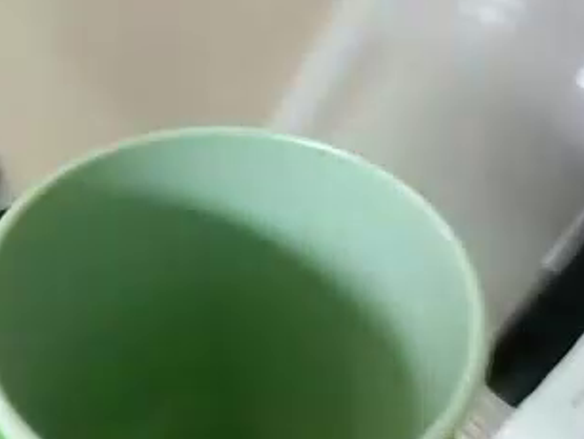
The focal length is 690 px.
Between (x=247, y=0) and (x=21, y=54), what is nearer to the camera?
(x=247, y=0)

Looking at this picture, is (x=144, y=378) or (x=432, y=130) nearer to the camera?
(x=144, y=378)

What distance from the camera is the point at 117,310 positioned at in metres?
0.134

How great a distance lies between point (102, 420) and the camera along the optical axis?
0.464 feet

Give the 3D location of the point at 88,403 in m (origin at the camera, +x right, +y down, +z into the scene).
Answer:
(-0.042, 0.039, 0.136)

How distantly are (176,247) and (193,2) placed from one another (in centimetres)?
31.9

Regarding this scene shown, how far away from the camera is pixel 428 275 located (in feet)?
0.383

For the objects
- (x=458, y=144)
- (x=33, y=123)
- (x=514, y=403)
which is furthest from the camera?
(x=33, y=123)

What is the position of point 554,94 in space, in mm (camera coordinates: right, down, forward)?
(120, -55, 294)

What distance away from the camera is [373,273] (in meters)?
0.130

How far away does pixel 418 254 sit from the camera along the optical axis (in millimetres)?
118

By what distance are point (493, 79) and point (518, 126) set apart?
25 millimetres

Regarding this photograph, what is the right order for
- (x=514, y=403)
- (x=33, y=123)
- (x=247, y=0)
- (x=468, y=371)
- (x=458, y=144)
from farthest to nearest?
(x=33, y=123)
(x=247, y=0)
(x=458, y=144)
(x=514, y=403)
(x=468, y=371)

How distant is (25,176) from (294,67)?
0.940ft

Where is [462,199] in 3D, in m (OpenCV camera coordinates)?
(0.083, -0.009, 0.327)

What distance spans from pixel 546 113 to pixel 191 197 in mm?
219

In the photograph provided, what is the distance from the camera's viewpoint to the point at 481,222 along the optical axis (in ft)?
1.059

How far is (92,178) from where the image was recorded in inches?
4.65

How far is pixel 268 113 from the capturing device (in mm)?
394

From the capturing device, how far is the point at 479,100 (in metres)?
0.316

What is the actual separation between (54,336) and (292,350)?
0.178ft

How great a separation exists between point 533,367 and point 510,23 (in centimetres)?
15.3

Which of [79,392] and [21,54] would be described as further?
[21,54]
